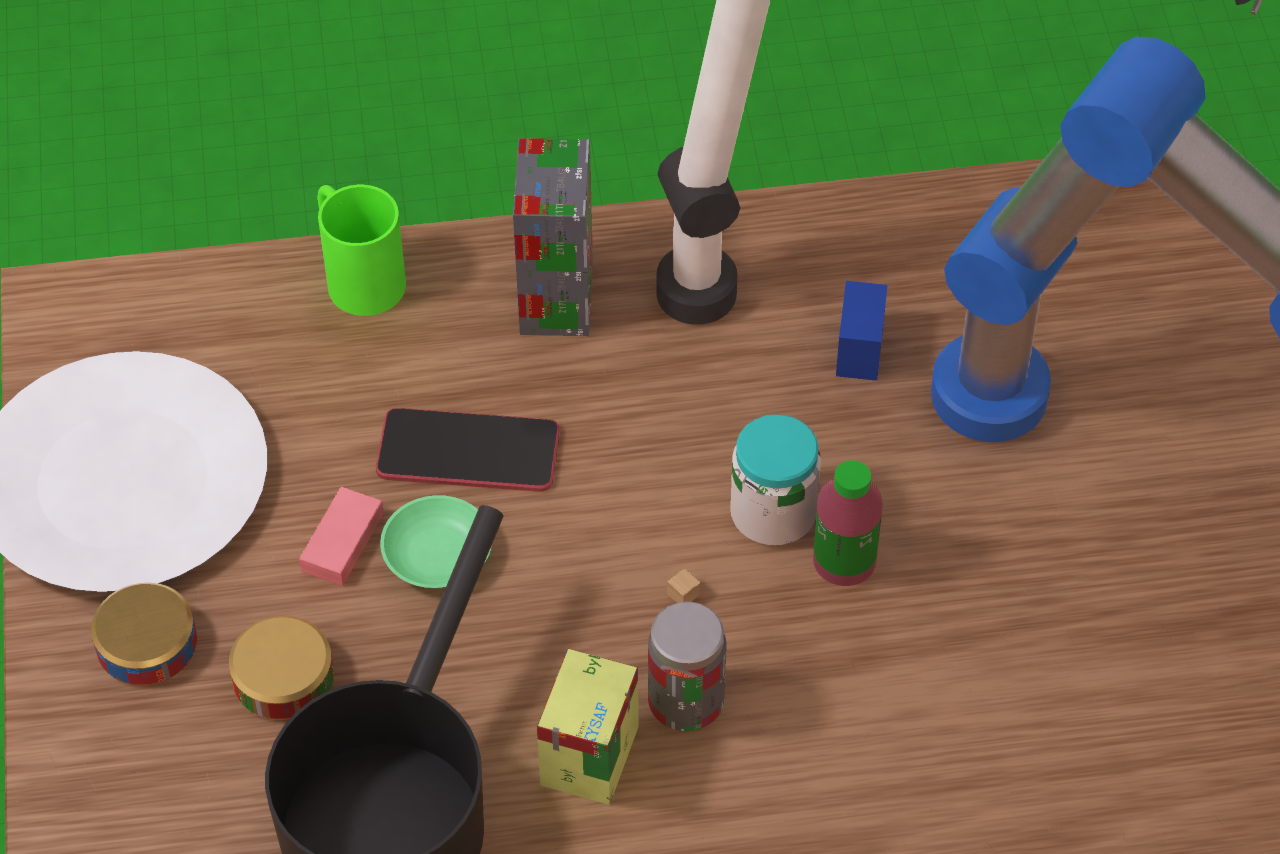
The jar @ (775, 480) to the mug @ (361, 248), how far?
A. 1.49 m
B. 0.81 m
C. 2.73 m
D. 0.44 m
D
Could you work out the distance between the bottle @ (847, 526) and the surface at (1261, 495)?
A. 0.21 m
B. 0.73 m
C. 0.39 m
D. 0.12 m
C
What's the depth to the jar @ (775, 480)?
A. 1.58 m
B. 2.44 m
B
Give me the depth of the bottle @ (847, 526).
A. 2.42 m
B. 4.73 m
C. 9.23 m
A
